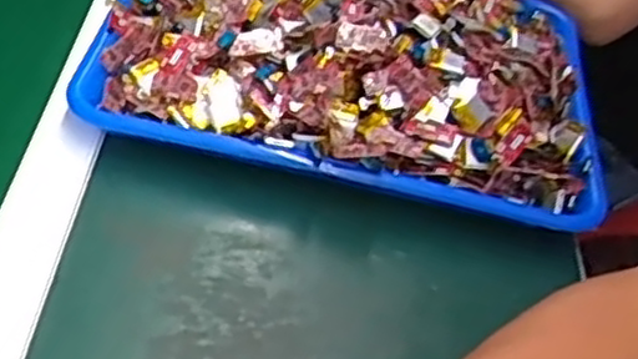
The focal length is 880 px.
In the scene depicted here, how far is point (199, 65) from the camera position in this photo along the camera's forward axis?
54.3 centimetres

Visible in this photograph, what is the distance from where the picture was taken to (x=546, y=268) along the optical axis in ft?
1.73

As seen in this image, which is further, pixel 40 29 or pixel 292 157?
pixel 40 29

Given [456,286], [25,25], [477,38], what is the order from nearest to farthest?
[456,286] < [477,38] < [25,25]

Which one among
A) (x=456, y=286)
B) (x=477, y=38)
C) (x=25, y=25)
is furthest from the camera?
(x=25, y=25)

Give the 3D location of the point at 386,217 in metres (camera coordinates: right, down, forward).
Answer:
(0.041, 0.023, 0.536)

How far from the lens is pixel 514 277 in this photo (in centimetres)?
51.9

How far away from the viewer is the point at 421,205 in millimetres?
538

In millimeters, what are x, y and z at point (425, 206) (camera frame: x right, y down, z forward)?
(64, 16, 538)

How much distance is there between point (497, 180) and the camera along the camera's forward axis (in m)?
0.53

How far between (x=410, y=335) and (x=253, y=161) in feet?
0.46

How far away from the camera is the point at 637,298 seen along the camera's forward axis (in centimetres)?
42.1

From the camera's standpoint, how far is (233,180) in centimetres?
54.2

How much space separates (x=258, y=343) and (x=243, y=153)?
0.391 ft

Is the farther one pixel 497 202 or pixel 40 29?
pixel 40 29

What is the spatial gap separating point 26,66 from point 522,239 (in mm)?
402

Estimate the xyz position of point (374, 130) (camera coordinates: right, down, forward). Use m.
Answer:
(0.033, -0.029, 0.526)

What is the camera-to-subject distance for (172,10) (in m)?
0.58

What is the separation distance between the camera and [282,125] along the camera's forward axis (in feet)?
1.71

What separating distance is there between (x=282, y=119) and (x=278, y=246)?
0.08 m

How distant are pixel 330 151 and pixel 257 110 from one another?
5.3 centimetres

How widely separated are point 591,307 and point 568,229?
0.12m
